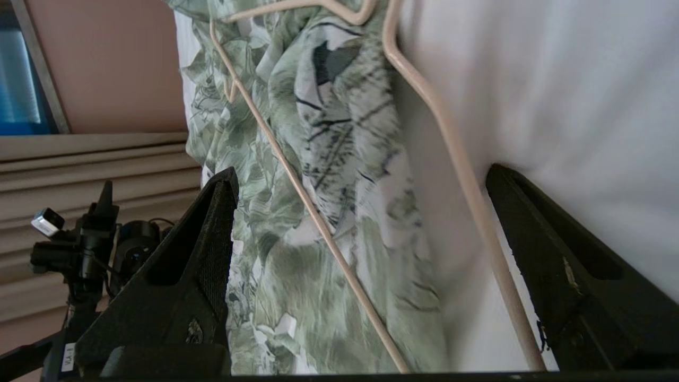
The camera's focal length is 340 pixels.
[request] How far away does the spot at pixel column 85, row 205 sit from the point where this was shot, in meters?
[reply] 1.42
[request] what depth is the spot at pixel column 168, row 107 at
[meters]
[reply] 1.63
[request] In this photo, does the spot at pixel column 55, row 318 lie less than 0.7 m from the point the shot was taken from? (Y/N)
[reply] N.
